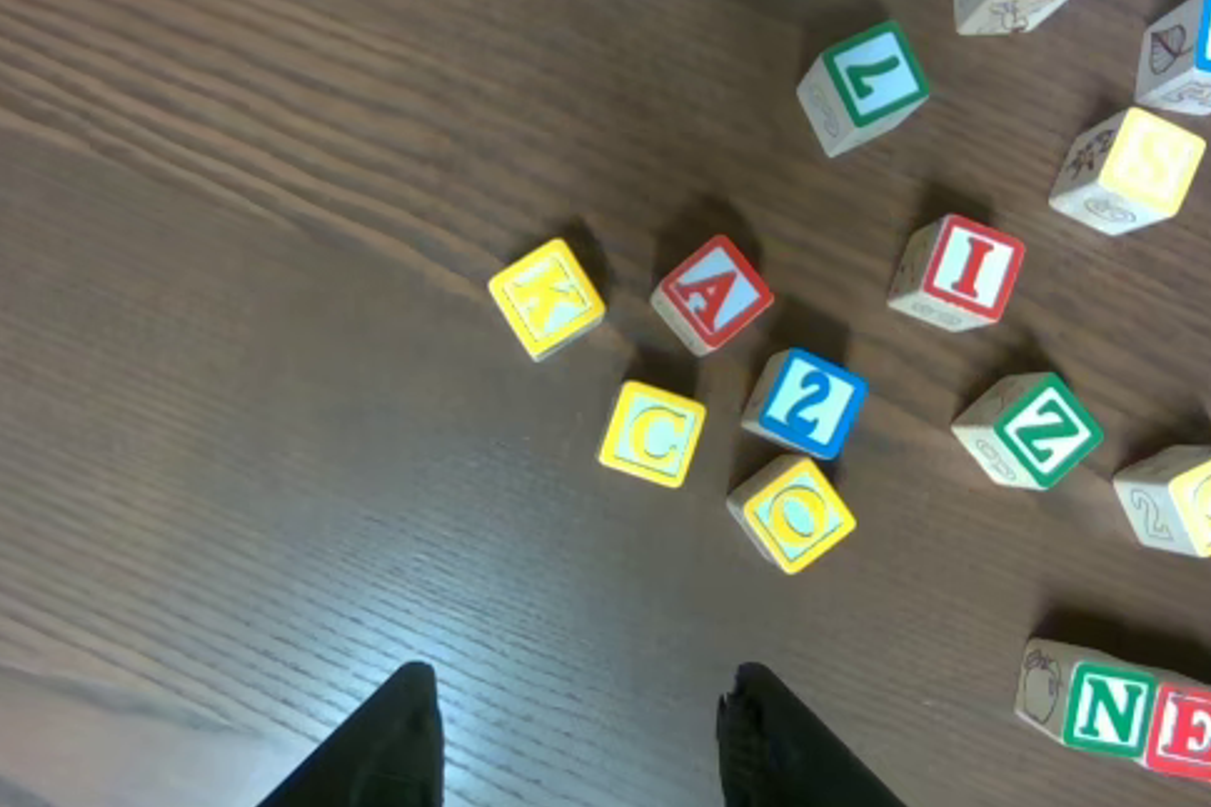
Operator: Is the yellow block seen at [545, 293] thinner than 16 millimetres across?
Options: No | Yes
Robot: No
Operator: From the camera's view, to reach the yellow block seen at [545, 293], which way must the green-faced cube seen at [860, 93] travel horizontally?
Options: left | right
Robot: left
Operator: Should the green-faced cube seen at [860, 93] go down or up in the frame in order to reach the yellow block seen at [545, 293]?
Options: down | up
Robot: down
